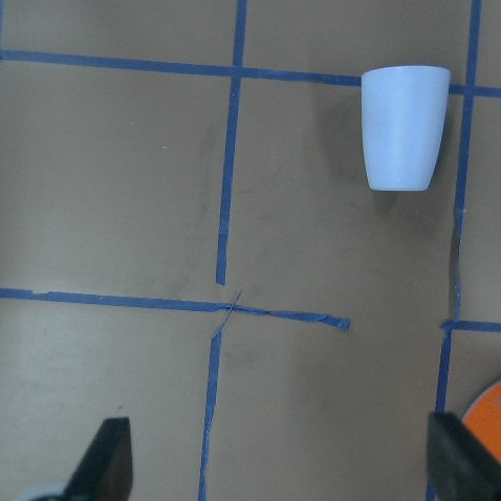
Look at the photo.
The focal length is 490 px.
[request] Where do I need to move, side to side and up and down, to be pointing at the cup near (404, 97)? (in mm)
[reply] 129 millimeters to the right, 163 millimeters up
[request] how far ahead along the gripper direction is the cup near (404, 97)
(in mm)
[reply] 284 millimeters
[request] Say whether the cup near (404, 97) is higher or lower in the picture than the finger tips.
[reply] higher
